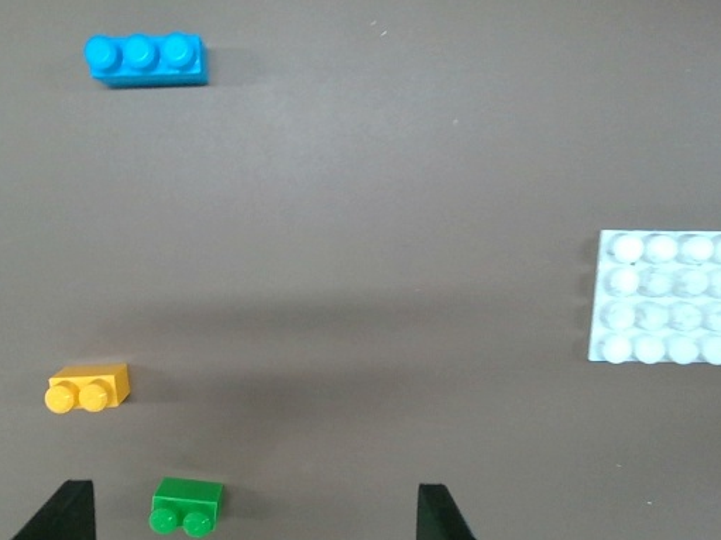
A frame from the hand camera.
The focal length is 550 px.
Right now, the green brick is three hundred ninety-six millimetres from the gripper tips.
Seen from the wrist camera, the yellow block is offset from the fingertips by one hundred seventy-seven millimetres left.
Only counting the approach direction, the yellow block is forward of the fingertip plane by three hundred twenty-four millimetres.
